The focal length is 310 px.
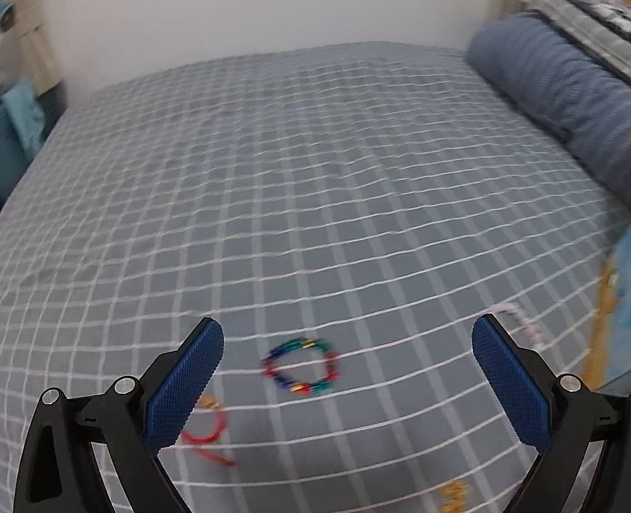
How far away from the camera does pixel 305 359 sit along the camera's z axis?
287 mm

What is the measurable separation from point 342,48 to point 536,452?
1.094 metres

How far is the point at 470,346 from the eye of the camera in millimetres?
278

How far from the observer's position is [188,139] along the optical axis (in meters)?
0.610

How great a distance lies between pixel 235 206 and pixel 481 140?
523 millimetres

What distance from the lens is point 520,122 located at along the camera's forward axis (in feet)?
2.093

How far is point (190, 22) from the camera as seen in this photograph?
2.403ft

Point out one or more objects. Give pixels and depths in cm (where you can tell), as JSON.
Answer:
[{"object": "checked bedspread", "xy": [298, 188], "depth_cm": 47.4}, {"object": "multicoloured bead bracelet", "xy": [302, 366]}]

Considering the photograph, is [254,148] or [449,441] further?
[254,148]

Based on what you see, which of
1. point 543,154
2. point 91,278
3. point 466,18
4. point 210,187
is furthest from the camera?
point 466,18

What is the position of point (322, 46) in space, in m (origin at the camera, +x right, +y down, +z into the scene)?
(0.007, -0.697, 0.862)

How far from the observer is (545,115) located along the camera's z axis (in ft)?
1.892

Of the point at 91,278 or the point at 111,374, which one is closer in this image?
the point at 111,374

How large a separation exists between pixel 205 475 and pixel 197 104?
2.607 feet

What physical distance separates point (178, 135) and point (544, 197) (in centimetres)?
77.4

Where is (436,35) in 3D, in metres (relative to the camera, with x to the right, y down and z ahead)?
(0.426, -0.812, 0.861)

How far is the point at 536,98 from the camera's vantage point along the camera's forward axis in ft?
1.890

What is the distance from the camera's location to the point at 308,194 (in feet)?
1.515
